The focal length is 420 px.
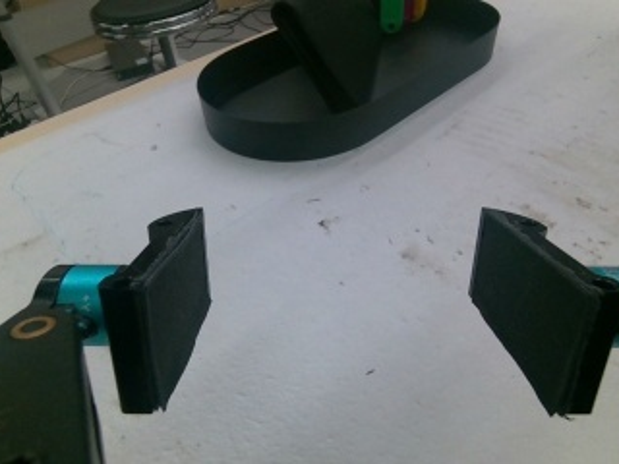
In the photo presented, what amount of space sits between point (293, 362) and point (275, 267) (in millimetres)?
55

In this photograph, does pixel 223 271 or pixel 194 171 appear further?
pixel 194 171

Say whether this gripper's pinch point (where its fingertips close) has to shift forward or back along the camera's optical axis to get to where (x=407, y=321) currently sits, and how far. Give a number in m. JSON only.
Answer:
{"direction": "forward", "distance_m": 0.077}

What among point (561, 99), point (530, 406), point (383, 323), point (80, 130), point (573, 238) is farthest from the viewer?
point (80, 130)

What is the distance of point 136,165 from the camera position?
29.9cm

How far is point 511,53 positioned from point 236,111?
25.4 cm

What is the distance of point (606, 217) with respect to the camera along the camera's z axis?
22.7 centimetres

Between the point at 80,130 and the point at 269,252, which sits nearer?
the point at 269,252

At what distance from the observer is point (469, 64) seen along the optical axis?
34.4 cm

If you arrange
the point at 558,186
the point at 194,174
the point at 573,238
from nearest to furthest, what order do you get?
1. the point at 573,238
2. the point at 558,186
3. the point at 194,174

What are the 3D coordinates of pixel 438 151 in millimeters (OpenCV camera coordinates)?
(86, -54, 281)

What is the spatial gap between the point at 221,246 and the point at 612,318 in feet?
0.630

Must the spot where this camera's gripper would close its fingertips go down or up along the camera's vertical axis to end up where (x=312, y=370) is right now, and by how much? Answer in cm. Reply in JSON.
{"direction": "down", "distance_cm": 5.1}

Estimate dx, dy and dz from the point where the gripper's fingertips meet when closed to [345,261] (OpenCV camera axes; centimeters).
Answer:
(1.0, 0.8, 10.5)

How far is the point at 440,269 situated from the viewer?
21.0 cm

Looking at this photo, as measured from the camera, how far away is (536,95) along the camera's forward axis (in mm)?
324

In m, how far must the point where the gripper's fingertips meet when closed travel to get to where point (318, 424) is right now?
0.082

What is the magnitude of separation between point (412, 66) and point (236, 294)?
27.8cm

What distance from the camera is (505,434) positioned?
6.05 inches

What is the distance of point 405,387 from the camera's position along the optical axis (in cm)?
16.9

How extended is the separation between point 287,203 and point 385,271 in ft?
0.253

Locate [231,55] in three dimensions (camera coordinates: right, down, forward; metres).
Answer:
(-0.067, -0.151, 0.357)

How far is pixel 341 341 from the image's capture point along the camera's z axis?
186 millimetres

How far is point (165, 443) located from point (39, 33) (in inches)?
68.41

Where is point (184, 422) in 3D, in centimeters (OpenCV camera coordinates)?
(-5.0, 7.6, 16.5)

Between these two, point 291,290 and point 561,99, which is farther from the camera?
point 561,99

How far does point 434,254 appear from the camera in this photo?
0.217m
